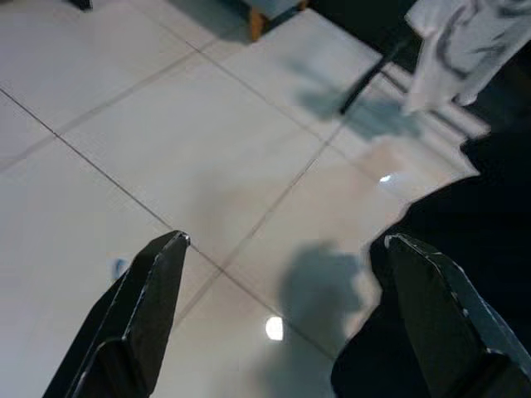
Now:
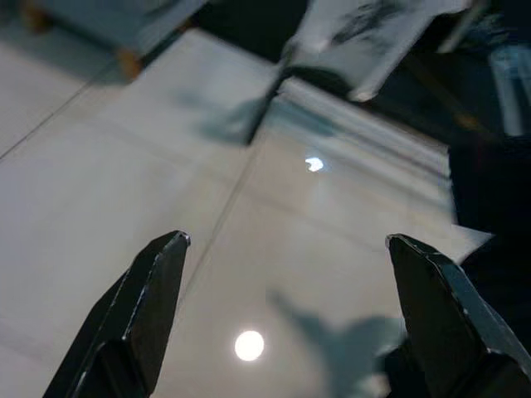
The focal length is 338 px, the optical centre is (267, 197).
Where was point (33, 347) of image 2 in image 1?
[171, 221]
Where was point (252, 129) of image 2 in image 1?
[347, 102]
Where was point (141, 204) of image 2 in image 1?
[253, 140]
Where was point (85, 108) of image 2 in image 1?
[215, 56]
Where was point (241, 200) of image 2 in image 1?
[331, 157]
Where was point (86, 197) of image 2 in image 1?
[212, 125]
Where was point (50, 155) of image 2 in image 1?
[187, 87]
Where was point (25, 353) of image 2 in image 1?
[165, 223]
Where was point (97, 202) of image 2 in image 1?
[220, 131]
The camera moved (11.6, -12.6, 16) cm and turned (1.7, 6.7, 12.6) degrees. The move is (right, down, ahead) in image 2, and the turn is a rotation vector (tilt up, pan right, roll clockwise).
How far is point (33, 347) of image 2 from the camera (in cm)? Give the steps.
Same point in image 1: (171, 221)
Lens distortion: small
Corrected for the turn = (171, 221) rotated by (-1.7, -6.7, -12.6) degrees = (136, 258)
Shift in x = 136 - 33 = 103 px
Pixels from centre = 136 - 267 = -131 px
Depth = (focal length * move right - pixels from centre * move ahead) / shift = (338 * 11.6 - (-131) * 16) / 103 = (3920.8 - (-2096)) / 103 = 6016.8 / 103 = 58.4 cm
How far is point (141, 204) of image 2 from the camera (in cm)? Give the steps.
Same point in image 1: (253, 140)
Lens distortion: small
Corrected for the turn = (253, 140) rotated by (-1.7, -6.7, -12.6) degrees = (202, 158)
Shift in x = 202 - 141 = 61 px
Pixels from centre = 202 - 267 = -65 px
Depth = (focal length * move right - pixels from centre * move ahead) / shift = (338 * 11.6 - (-65) * 16) / 61 = (3920.8 - (-1040)) / 61 = 4960.8 / 61 = 81.3 cm
